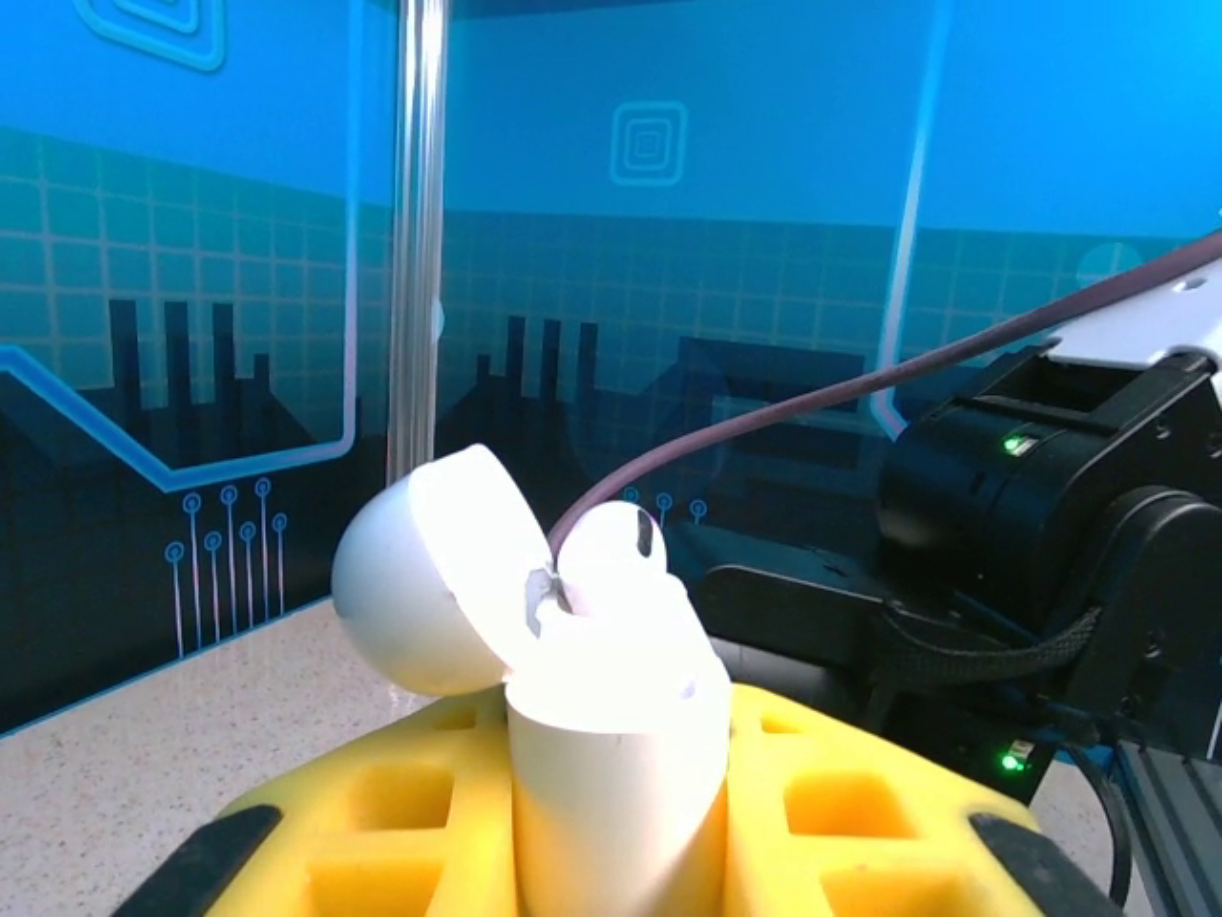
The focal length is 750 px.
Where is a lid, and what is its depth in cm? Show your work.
Position in the image: (443, 554)
Edge pixels: (386, 491), (509, 676)
Apparent size = sqrt((509 - 386)^2 + (676 - 491)^2) = 222 px
Physical size ≈ 2.1 cm
Distance = focal length * physical size / apparent size = 750 * 2.1 / 222 = 7.1 cm
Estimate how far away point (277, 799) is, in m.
0.064
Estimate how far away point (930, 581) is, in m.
0.215
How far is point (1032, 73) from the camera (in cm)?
57.4
